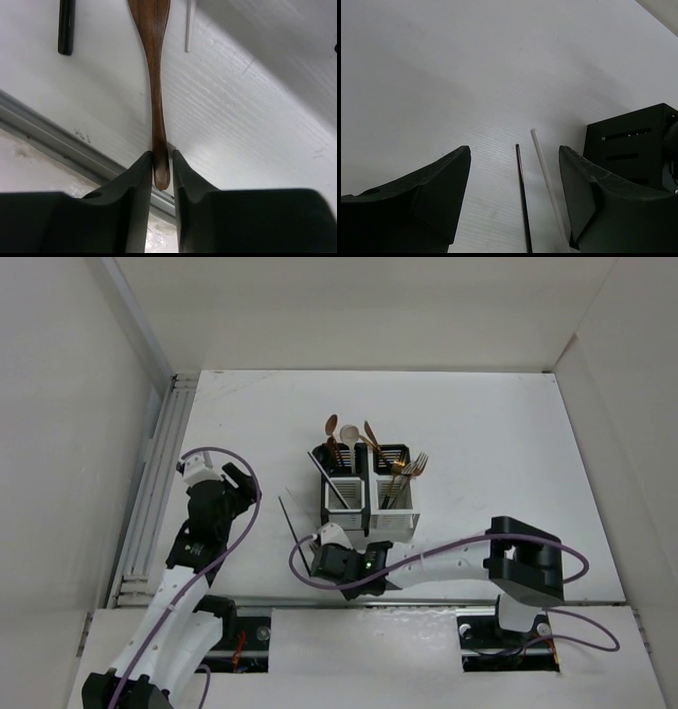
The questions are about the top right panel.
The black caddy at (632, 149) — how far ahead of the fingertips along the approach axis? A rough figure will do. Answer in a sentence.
The black caddy at (632, 149) is 7 centimeters ahead.
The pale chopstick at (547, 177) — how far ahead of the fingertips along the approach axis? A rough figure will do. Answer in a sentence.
The pale chopstick at (547, 177) is 6 centimeters ahead.
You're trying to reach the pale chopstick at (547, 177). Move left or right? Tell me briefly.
Should be right.
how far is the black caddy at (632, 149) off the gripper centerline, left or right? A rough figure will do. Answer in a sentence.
I'd say 14 centimeters to the right.
